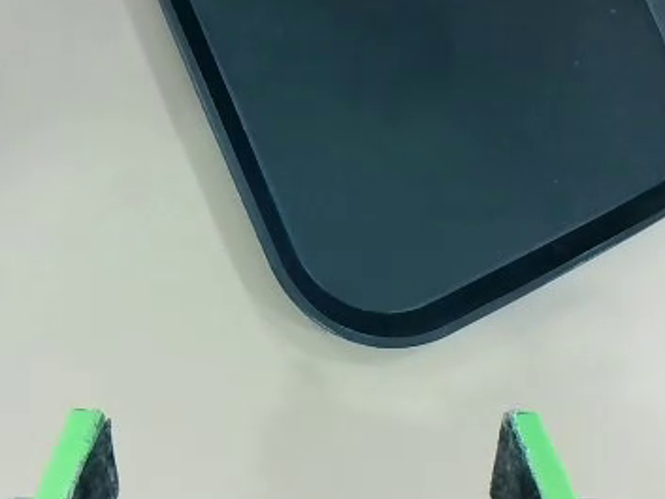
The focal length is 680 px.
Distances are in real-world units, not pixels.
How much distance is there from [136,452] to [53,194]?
11.6cm

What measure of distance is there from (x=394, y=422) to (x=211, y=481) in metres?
0.086

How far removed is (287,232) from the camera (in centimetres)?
28.9

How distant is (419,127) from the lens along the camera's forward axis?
304 millimetres

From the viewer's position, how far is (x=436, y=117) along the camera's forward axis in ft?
1.005

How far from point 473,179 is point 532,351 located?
0.088 m

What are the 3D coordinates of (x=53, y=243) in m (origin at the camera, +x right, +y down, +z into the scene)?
(-0.117, -0.002, 0.269)

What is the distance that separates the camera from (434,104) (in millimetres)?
307

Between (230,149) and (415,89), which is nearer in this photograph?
(230,149)

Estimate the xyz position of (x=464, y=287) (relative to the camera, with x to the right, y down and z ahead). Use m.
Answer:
(0.060, 0.017, 0.306)

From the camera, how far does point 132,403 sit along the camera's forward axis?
27.4cm

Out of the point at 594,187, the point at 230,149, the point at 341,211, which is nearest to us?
the point at 230,149

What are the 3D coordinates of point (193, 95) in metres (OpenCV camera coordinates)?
(-0.060, -0.067, 0.285)

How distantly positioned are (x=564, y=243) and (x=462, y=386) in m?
0.085

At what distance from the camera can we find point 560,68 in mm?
324

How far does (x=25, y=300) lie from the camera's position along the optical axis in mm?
265

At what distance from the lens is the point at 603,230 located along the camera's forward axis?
0.321 meters

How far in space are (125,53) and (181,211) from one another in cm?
7.4

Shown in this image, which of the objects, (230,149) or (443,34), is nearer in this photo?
(230,149)

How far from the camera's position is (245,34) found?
0.287 m

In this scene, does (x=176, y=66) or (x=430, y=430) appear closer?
(x=176, y=66)

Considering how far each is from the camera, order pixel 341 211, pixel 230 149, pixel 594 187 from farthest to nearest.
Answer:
pixel 594 187, pixel 341 211, pixel 230 149

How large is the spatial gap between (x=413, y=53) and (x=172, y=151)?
119 millimetres
